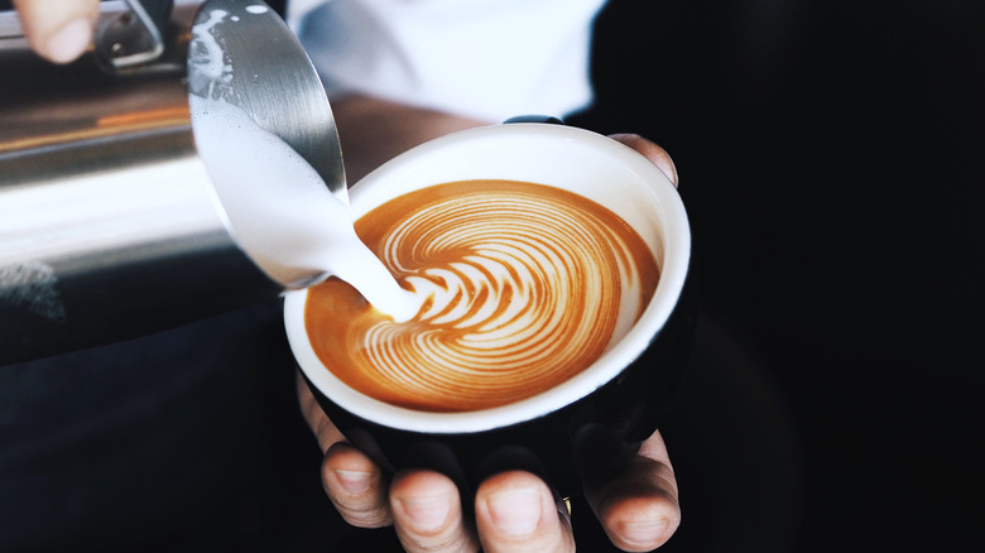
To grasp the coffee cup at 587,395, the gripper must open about 9.5 centimetres.
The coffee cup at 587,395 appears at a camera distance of 25.3 centimetres.
